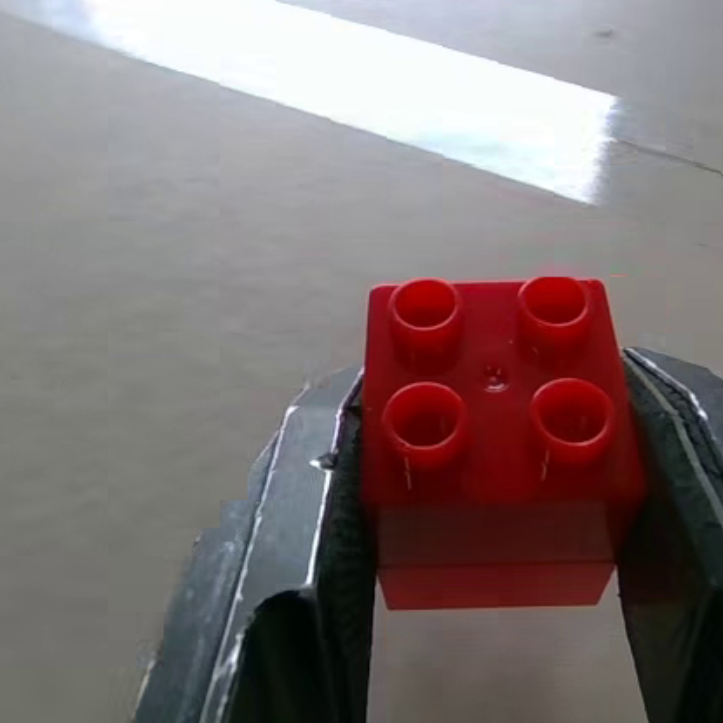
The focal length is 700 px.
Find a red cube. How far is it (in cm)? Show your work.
Location: (495, 429)
Edges: (364, 445), (636, 441)
Apparent span = sqrt((636 - 364)^2 + (445 - 441)^2) = 272 px
Real span: about 2.9 cm
Distance = focal length * real span / apparent span = 700 * 2.9 / 272 = 7.5 cm
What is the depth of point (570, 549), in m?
0.08
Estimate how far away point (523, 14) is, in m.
0.25
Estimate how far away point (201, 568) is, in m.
0.06
